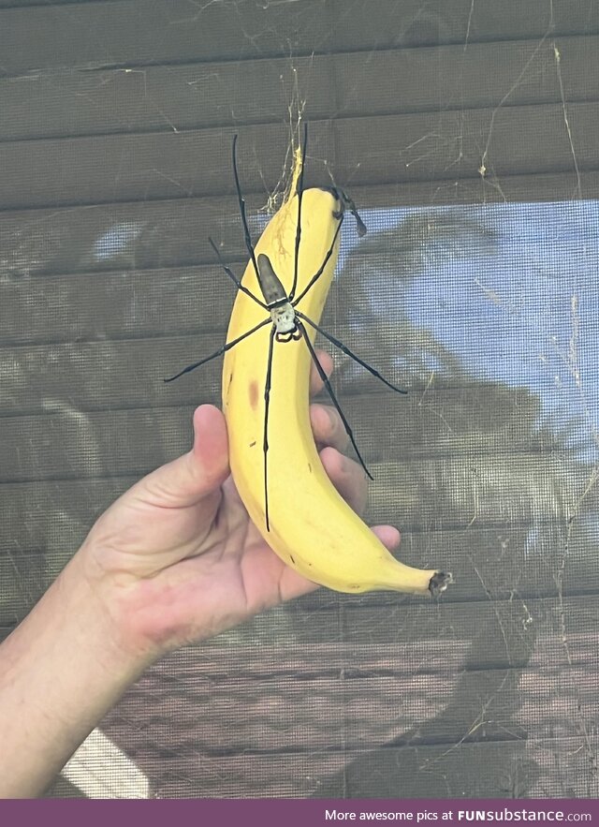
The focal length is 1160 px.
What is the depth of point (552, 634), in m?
0.742
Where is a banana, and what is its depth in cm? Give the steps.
Pixel: (290, 435)
Endpoints: (273, 216), (329, 587)
Apparent span = √((329 − 273)² + (587 − 216)²) = 375 px
Real span ≈ 16.5 cm
Depth = focal length × real span / apparent span = 1160 × 16.5 / 375 = 51.0 cm
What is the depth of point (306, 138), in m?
0.754
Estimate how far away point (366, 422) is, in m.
0.759
